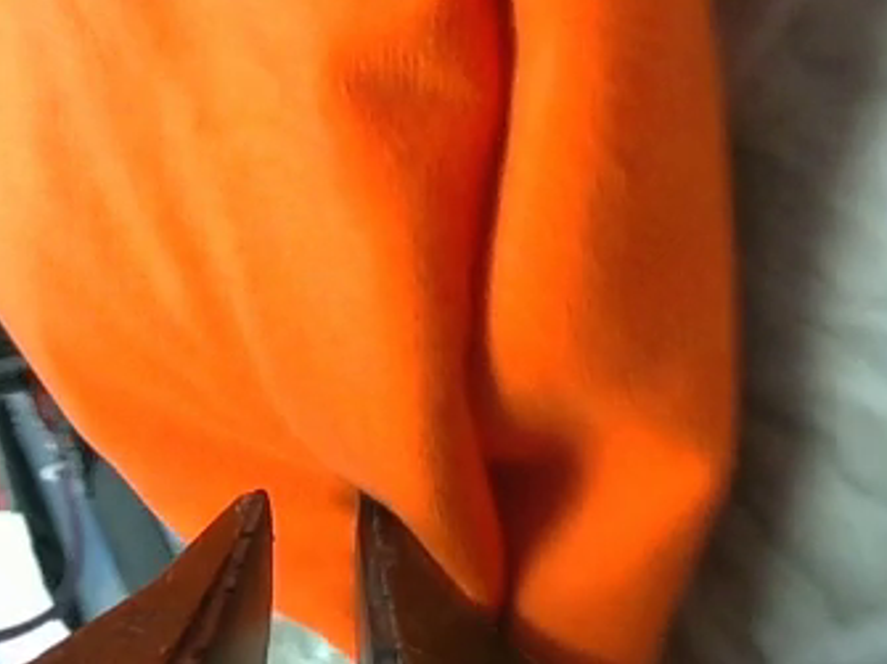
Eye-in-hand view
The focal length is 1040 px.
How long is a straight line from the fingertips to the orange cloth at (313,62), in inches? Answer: 2.9 inches
